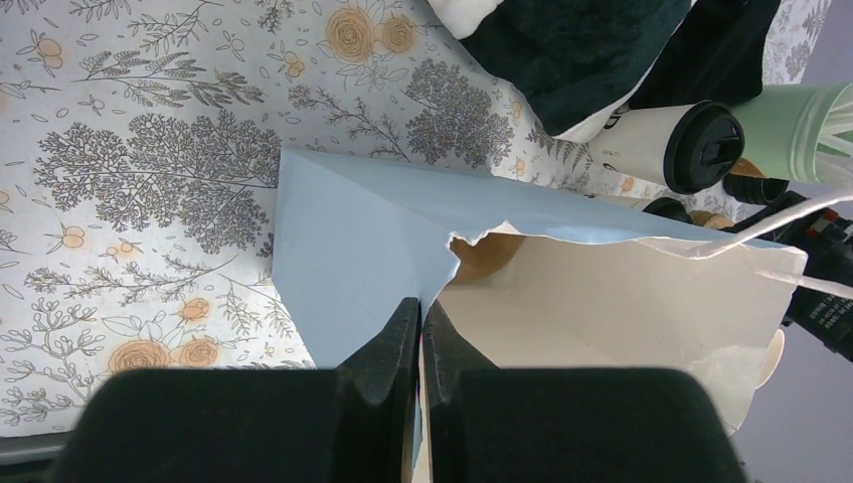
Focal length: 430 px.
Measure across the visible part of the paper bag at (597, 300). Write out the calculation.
True size ≈ 31.4 cm
Opposite edges: (275, 250), (775, 328)
Size in the image = √((775 - 275)² + (328 - 250)²) = 506 px
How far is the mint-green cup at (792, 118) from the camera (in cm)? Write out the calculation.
True size ≈ 10.1 cm
Opposite edges: (792, 86), (792, 179)
Size in the image = 179 - 86 = 93 px
Distance = focal length × true size / size in the image = 430 × 10.1 / 93 = 46.7 cm
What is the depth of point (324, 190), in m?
0.24
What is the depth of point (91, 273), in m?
0.30
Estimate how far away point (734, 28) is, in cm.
43.6
